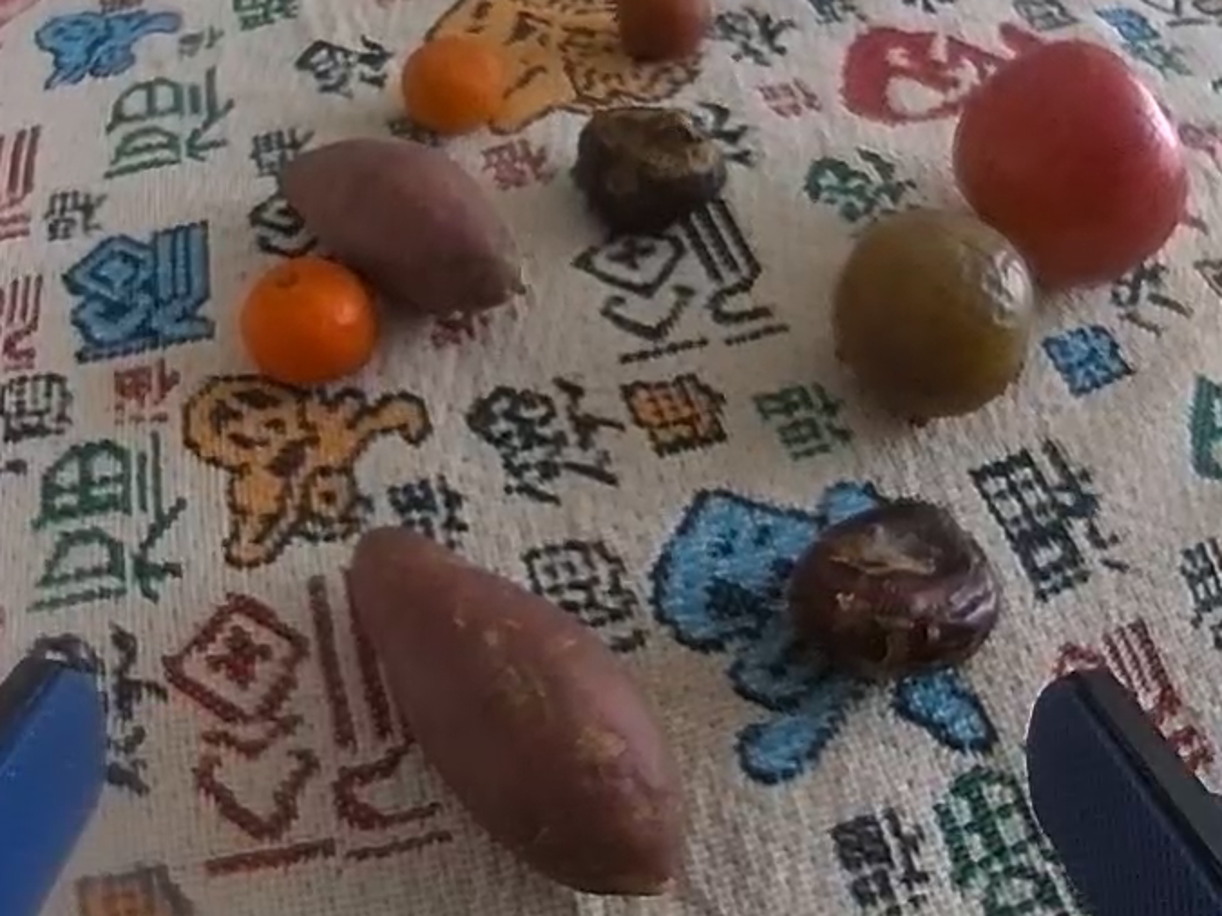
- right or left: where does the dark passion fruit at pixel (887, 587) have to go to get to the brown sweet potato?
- Left.
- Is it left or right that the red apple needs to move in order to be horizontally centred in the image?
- Left.
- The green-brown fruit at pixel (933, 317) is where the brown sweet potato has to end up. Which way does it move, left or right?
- Right.
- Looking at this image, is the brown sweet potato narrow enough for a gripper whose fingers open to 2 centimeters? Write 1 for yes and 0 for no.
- 0
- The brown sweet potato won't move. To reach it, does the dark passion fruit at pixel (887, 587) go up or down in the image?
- Down.
